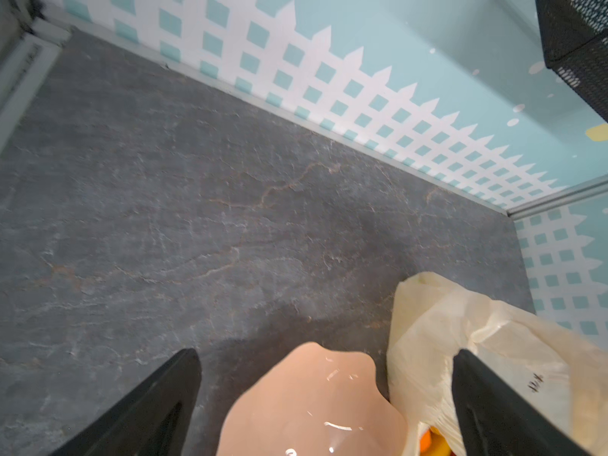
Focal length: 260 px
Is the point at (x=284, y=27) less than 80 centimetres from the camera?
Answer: yep
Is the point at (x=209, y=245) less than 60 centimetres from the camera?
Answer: yep
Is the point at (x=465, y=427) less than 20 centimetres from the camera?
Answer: yep
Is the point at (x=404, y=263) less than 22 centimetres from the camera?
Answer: nope
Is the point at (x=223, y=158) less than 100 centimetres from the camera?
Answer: yep
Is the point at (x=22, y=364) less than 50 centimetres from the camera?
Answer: yep
